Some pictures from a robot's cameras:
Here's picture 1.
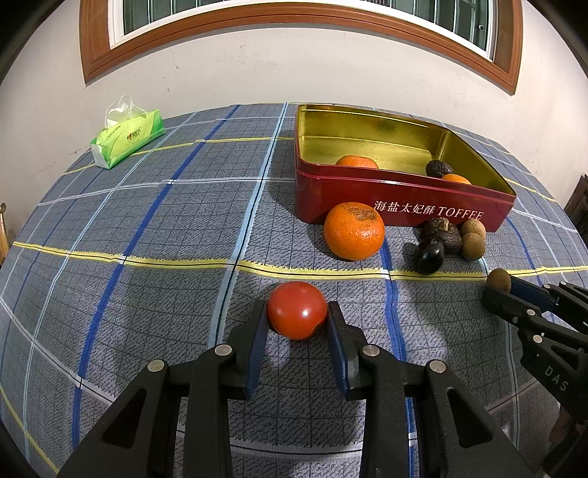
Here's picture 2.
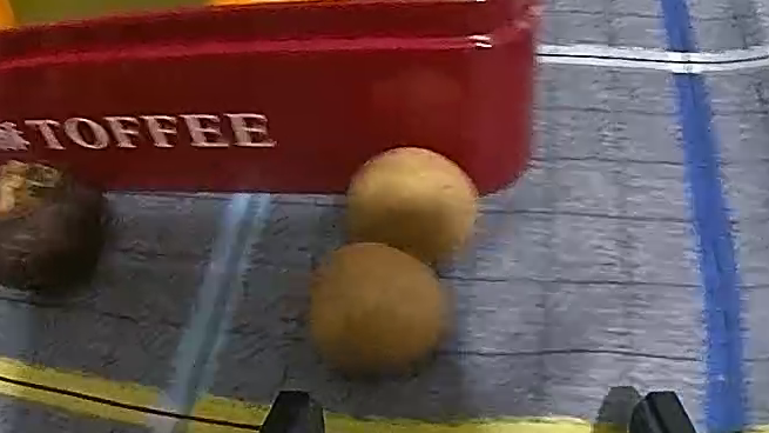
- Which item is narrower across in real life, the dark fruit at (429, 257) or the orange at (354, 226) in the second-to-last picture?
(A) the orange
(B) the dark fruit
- (B)
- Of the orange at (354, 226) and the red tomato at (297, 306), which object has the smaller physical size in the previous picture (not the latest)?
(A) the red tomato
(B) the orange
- (A)
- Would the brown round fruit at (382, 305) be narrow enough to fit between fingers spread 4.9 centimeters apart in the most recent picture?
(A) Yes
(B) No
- (A)
